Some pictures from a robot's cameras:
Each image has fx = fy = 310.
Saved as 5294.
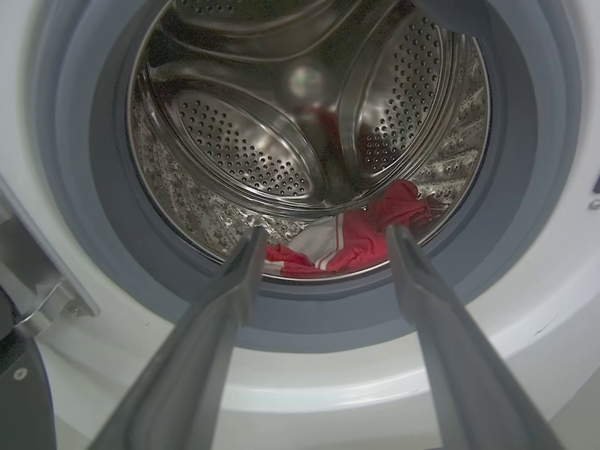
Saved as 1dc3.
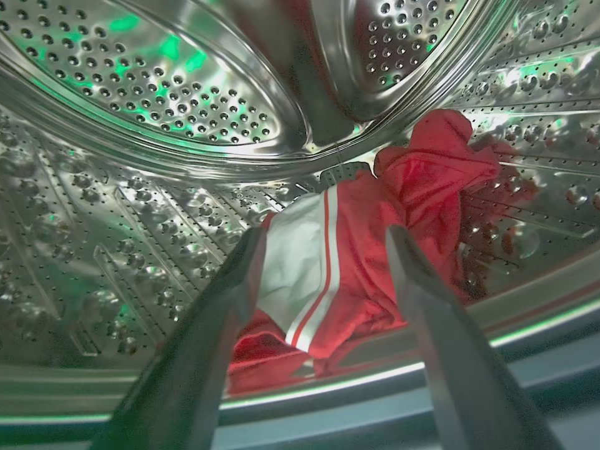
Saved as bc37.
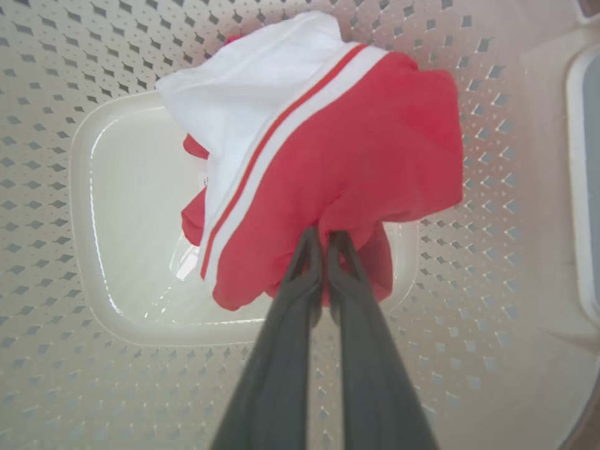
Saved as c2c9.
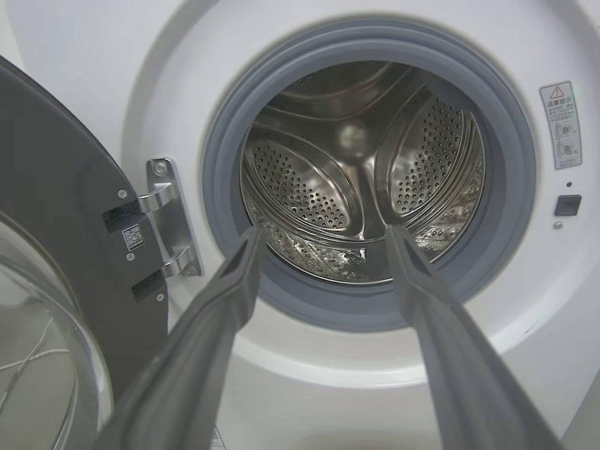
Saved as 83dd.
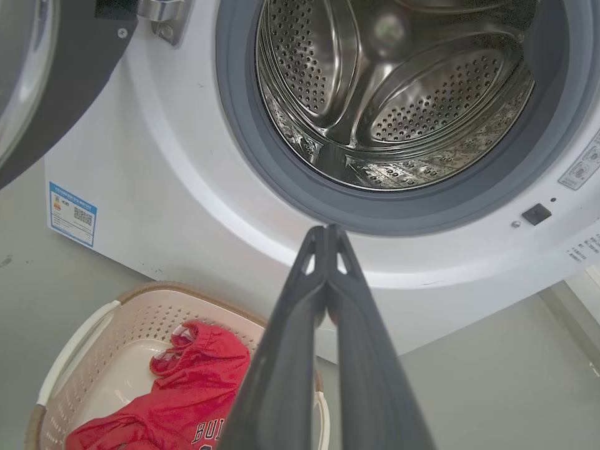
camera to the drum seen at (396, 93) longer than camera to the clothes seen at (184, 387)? Yes
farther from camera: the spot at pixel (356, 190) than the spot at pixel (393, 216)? Yes
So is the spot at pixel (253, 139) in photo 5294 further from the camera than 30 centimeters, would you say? Yes
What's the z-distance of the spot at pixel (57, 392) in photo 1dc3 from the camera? 15.2 centimeters
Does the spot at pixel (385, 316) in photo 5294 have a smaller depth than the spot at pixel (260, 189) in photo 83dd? Yes
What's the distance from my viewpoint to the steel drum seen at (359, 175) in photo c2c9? 69.4 centimeters
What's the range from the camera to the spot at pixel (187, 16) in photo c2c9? 25.6 centimeters
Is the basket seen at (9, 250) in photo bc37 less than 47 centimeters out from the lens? Yes
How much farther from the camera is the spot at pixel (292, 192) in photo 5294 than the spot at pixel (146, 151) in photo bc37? 40.0 centimeters
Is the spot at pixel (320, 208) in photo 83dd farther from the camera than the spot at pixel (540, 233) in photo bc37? Yes
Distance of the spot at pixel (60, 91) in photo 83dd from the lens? 23.8 centimeters
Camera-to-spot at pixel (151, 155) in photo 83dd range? 36.3 centimeters
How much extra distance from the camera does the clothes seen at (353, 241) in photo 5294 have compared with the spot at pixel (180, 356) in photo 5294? 36.1 centimeters
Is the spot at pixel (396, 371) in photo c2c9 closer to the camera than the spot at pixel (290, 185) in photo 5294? Yes
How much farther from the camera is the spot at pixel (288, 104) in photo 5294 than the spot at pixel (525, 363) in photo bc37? 40.2 centimeters
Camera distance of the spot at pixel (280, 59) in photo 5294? 48.1 centimeters
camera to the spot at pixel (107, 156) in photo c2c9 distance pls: 26.8 centimeters
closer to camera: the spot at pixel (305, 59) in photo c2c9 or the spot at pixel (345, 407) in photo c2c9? The spot at pixel (305, 59) in photo c2c9
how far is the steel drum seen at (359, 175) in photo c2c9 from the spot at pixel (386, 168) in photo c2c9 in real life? 6.4 centimeters
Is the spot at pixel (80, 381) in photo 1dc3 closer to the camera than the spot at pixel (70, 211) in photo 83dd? Yes
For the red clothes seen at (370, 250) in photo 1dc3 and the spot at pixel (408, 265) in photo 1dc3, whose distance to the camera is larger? The red clothes seen at (370, 250) in photo 1dc3
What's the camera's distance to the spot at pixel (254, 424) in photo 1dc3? 17.2 centimeters
